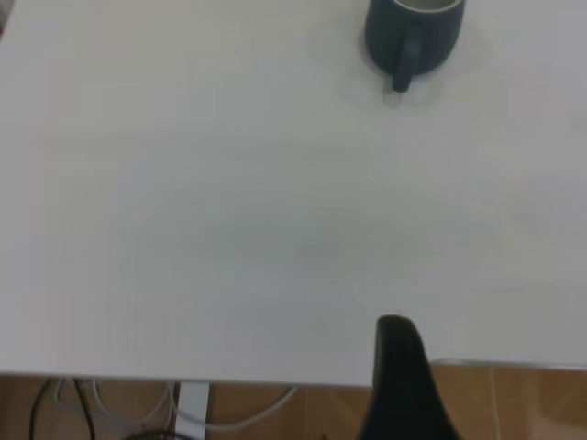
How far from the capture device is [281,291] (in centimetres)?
47.0

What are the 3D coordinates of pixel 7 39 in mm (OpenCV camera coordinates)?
(-297, -191, 577)

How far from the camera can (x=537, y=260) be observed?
48.7 cm

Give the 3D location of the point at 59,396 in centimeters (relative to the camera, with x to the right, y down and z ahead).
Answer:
(-51.9, 36.8, 122.6)

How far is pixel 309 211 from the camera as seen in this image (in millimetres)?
502

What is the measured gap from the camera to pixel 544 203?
20.11 inches

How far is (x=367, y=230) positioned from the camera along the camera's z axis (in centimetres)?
49.6

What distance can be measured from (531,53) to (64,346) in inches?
20.56

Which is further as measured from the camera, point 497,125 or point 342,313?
point 497,125

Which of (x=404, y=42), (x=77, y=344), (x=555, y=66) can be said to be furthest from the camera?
(x=555, y=66)

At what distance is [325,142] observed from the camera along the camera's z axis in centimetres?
53.3

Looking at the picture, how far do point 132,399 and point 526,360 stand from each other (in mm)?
978

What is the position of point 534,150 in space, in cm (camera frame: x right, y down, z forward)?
(22.1, -7.2, 53.4)

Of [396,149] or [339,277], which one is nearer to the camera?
[339,277]

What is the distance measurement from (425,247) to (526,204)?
0.104 meters

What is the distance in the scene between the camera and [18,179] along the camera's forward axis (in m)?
0.510

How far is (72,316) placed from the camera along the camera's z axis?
1.504 feet

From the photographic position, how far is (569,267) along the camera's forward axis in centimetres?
48.5

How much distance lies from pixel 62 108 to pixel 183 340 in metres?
0.261

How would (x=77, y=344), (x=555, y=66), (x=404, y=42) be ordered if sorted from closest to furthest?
1. (x=77, y=344)
2. (x=404, y=42)
3. (x=555, y=66)

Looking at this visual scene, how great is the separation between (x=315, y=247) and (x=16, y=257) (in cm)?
25.3

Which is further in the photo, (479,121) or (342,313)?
(479,121)

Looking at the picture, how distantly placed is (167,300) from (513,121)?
1.195 feet
